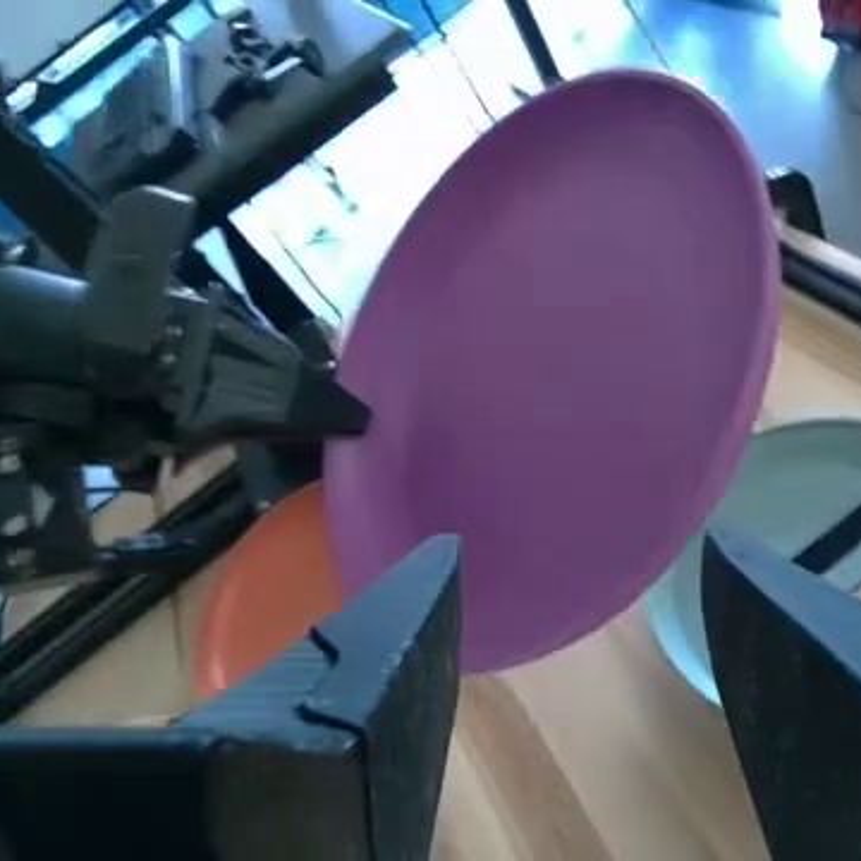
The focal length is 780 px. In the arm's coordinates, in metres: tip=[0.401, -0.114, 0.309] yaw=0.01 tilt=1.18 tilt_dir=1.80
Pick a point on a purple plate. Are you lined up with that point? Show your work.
Purple plate: pixel (565, 359)
Where the gripper would land if lowered straight down: below the picture
Error right in the picture ≈ -0.028 m
Error up in the picture ≈ 0.130 m
Picture right, in the arm's axes = (cos(yaw), sin(yaw)) = (cos(0.01), sin(0.01)) = (1.000, 0.010)
Picture up, in the arm's axes = (-sin(yaw), cos(yaw)) = (-0.010, 1.000)
Move = error right · picture right + error up · picture up = -0.028 · (1.000, 0.010) + 0.130 · (-0.010, 1.000) = (-0.029, 0.130) m
Goal = tip + move = (0.401, -0.114) + (-0.029, 0.130) = (0.372, 0.016) m
Length of the move = √((-0.029)² + 0.130²) = 0.133 m
Lined up (within 0.02 m)? 0.133 ≥ 0.02, so no
